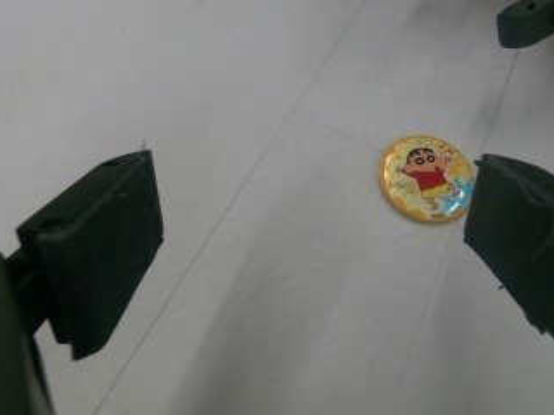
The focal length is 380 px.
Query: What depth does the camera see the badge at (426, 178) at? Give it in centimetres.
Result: 16.5
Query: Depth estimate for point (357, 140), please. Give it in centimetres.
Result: 18.1
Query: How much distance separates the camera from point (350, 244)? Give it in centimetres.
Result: 15.9
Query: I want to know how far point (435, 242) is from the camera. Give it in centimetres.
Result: 15.9
